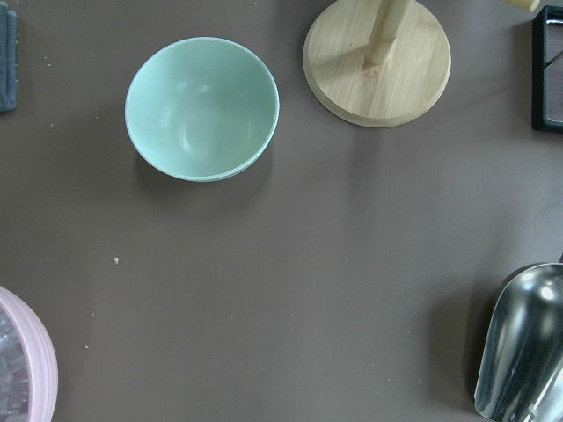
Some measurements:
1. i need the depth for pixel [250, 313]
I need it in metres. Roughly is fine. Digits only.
0.37
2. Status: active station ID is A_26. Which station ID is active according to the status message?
The active station ID is A_26.
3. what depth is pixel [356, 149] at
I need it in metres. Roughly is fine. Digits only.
0.40
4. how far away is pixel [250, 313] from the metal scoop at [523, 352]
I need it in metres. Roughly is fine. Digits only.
0.24
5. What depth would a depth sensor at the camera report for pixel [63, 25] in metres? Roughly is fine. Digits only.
0.44
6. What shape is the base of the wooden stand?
The base of the wooden stand is round, like a flat disc.
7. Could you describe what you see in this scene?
A dark, greyish-brown surface holds several objects, mostly near the edges of the view. There is a pale green bowl, a wooden stand with a round base, and a shiny metal scoop. Parts of a pink-rimmed object, a dark cloth-like item and a black-framed object also show at the sides.
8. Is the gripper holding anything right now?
No gripper is visible in the photo, and nothing appears to be held.
